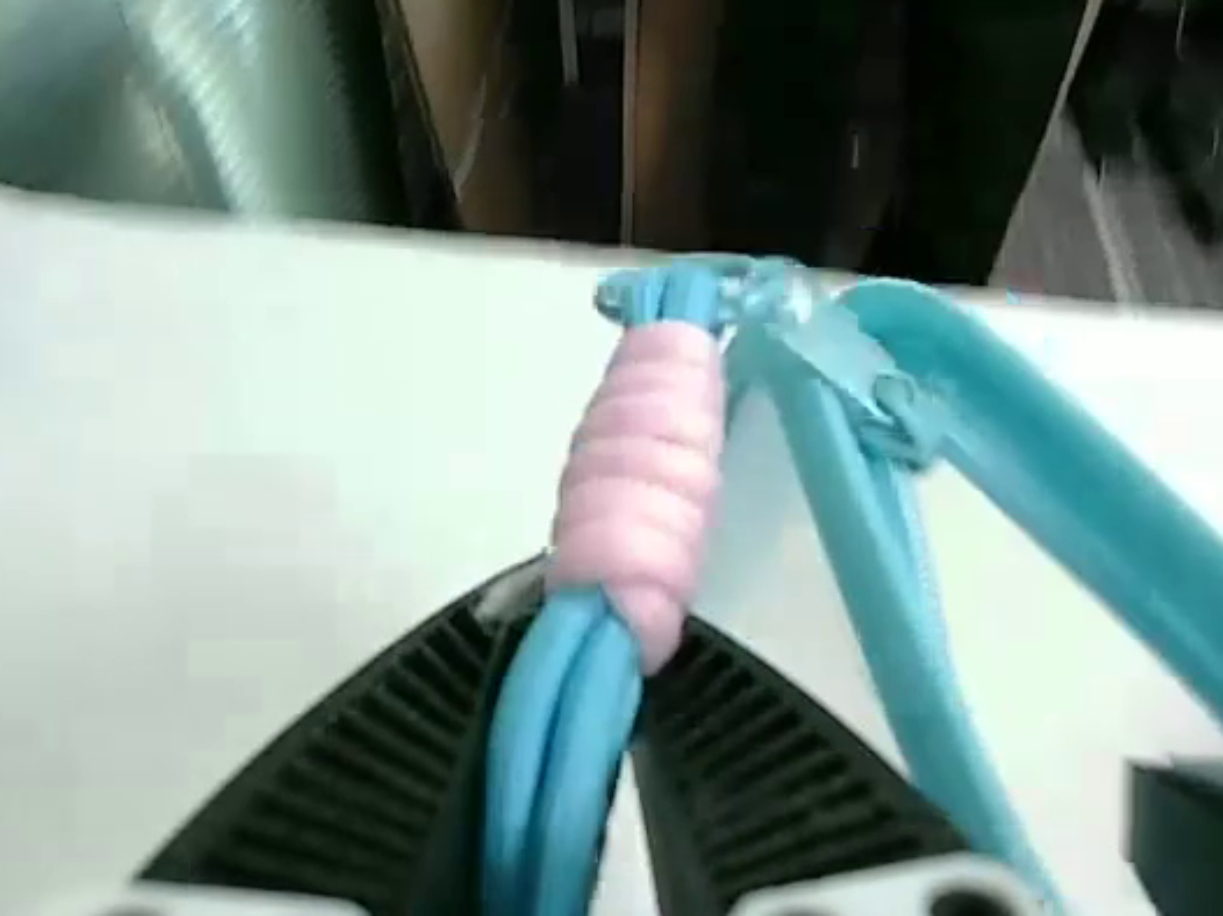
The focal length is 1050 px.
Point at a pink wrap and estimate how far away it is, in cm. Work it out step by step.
Position in the image: (640, 468)
Edges: (564, 475), (709, 508)
Apparent span = √((709 - 564)² + (508 - 475)²) = 149 px
True span ≈ 1.8 cm
Distance = focal length × true span / apparent span = 1050 × 1.8 / 149 = 12.7 cm
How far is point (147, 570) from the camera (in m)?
0.449
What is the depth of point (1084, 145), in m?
1.994
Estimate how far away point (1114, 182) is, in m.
1.912
